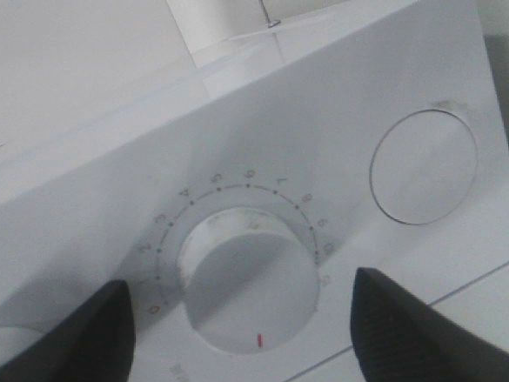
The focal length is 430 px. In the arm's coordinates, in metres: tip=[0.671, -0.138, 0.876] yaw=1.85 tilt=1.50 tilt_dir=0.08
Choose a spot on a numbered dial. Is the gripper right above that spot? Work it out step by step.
Numbered dial: pixel (248, 278)
Going straight down, the gripper lands at: (279, 290)
Gap right in the picture ~ -0.008 m
Gap up in the picture ~ 0.006 m
Picture right, in the arm's axes = (cos(yaw), sin(yaw)) = (cos(1.85), sin(1.85)) = (-0.276, 0.961)
Picture up, in the arm's axes = (-sin(yaw), cos(yaw)) = (-0.961, -0.276)
Move = gap right * picture right + gap up * picture up = -0.008 * (-0.276, 0.961) + 0.006 * (-0.961, -0.276) = (-0.004, -0.009) m
New position = tip + move = (0.671, -0.138) + (-0.004, -0.009) = (0.667, -0.147) m
Distance to move = sqrt((-0.004)**2 + (-0.009)**2) = 0.010 m
Lined up (within 0.02 m)? 0.010 < 0.02, so yes
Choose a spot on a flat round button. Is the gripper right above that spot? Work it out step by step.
Flat round button: pixel (424, 166)
Going straight down, the gripper lands at: (279, 290)
Gap right in the picture ~ -0.016 m (as if seen from straight overhead; perspective puts the point's pixel right of the landing spot)
Gap up in the picture ~ -0.015 m (as if seen from straight overhead; perspective puts the point's pixel above the landing spot)
Picture right, in the arm's axes = (cos(yaw), sin(yaw)) = (cos(1.85), sin(1.85)) = (-0.276, 0.961)
Picture up, in the arm's axes = (-sin(yaw), cos(yaw)) = (-0.961, -0.276)
Move = gap right * picture right + gap up * picture up = -0.016 * (-0.276, 0.961) + (-0.015) * (-0.961, -0.276) = (0.019, -0.011) m
New position = tip + move = (0.671, -0.138) + (0.019, -0.011) = (0.690, -0.149) m
Distance to move = sqrt(0.019**2 + (-0.011)**2) = 0.022 m
Lined up (within 0.02 m)? 0.022 >= 0.02, so no
